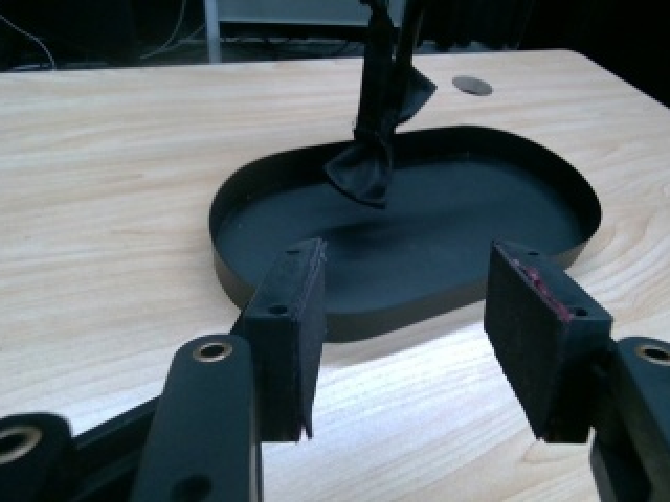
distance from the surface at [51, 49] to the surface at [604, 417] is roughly 203 cm
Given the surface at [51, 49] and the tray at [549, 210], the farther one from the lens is the surface at [51, 49].
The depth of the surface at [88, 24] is 148 cm.
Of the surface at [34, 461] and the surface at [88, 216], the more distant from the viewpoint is the surface at [88, 216].
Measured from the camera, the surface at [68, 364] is 24 cm away.
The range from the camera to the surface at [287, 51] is 202 cm.
